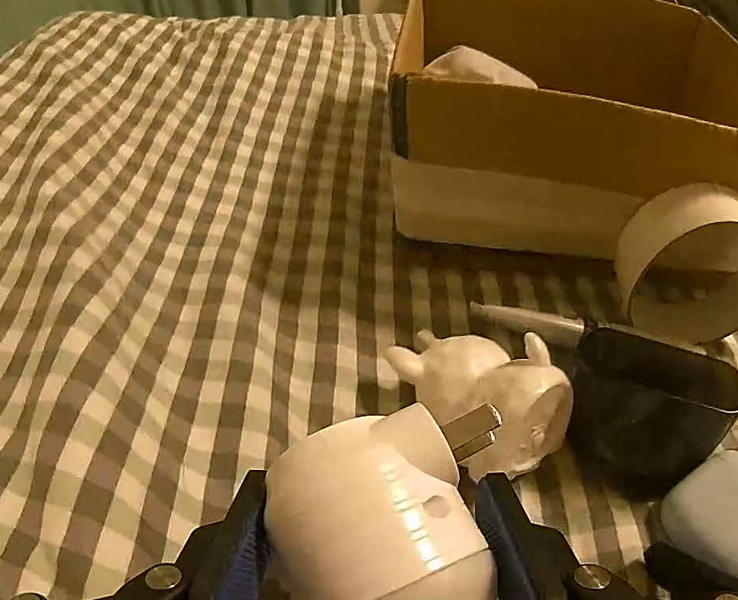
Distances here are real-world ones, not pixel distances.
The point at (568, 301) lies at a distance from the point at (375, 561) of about 8 in.
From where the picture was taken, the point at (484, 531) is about 4 in away.
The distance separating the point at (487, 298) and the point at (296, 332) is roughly 4 in.
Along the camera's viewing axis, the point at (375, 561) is 3 in out.
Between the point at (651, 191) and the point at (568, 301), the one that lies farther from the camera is the point at (568, 301).
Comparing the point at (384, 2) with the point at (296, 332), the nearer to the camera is the point at (296, 332).
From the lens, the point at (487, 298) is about 10 in away.
